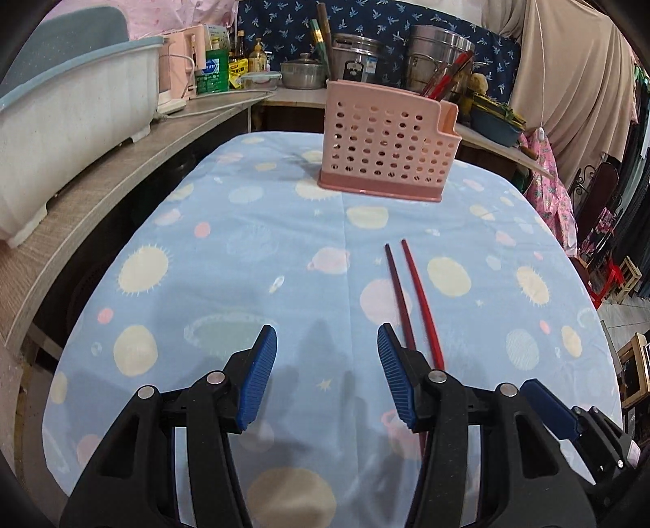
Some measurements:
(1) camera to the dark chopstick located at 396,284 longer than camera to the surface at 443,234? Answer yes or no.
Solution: no
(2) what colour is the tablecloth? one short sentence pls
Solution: The tablecloth is light blue with pale dots and planet-like shapes.
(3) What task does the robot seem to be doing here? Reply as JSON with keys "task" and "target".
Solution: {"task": "picking up sticks from the table, possibly to put them in the holder", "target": "two thin chopstick-like sticks"}
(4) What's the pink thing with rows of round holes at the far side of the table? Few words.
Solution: A perforated plastic basket
